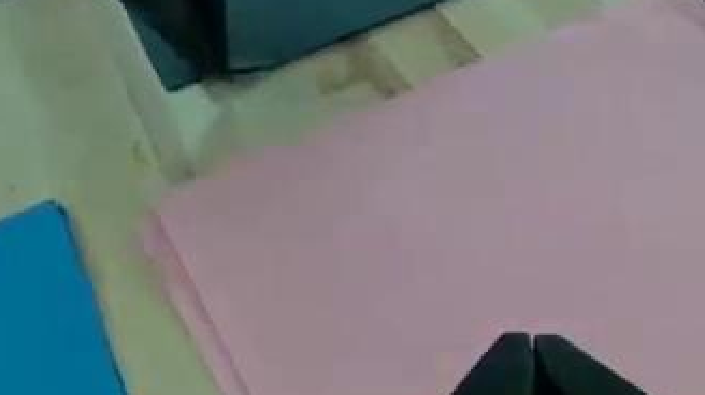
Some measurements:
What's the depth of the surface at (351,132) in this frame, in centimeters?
About 35.7 cm.
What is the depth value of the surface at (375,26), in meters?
About 0.411 m.
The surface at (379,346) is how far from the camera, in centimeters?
About 27.8 cm.
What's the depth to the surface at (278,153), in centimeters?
About 35.2 cm.
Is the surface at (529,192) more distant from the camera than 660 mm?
No.
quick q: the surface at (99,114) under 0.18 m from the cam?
No.
